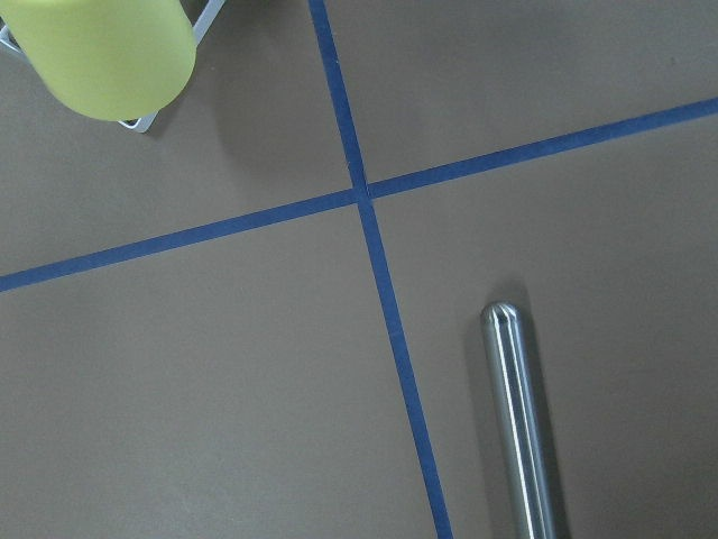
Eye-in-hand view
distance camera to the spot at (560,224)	0.33 m
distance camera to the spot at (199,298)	0.34 m
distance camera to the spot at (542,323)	0.33 m
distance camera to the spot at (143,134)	0.34 m
